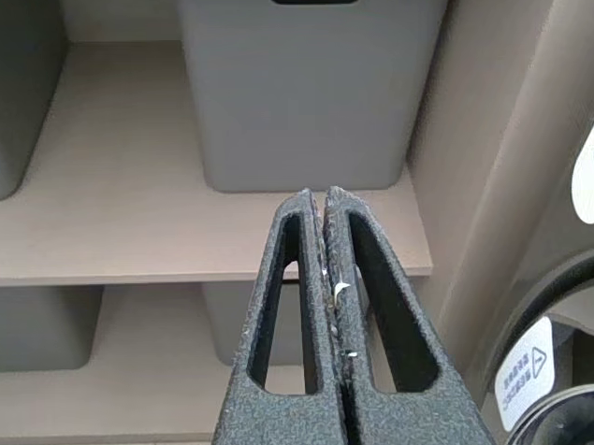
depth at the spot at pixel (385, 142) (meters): 0.66
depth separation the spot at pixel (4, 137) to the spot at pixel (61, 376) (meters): 0.32
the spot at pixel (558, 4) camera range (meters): 0.37
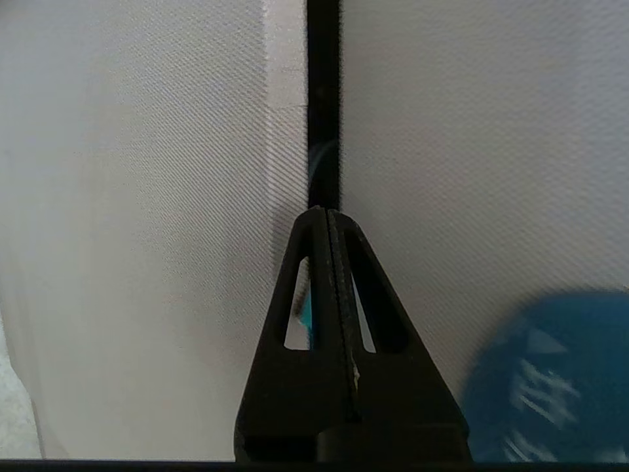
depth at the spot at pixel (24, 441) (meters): 0.58
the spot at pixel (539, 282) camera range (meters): 0.09
